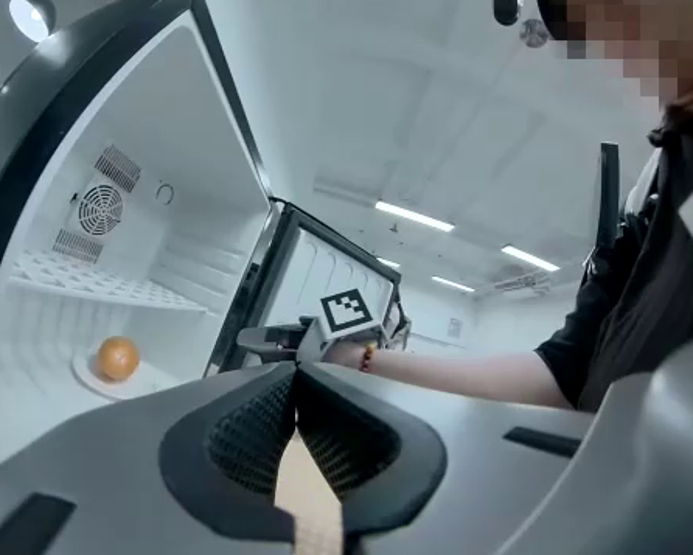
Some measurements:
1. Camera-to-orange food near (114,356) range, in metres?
~0.25 m
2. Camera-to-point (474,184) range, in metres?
~3.45 m
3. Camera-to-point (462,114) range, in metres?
~2.41 m
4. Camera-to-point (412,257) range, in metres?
~6.02 m
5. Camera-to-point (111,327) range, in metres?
~0.32 m
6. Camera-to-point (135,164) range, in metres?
~0.26 m
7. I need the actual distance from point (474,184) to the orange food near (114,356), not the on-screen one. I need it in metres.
~4.29 m
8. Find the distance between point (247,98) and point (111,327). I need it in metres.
~1.72 m
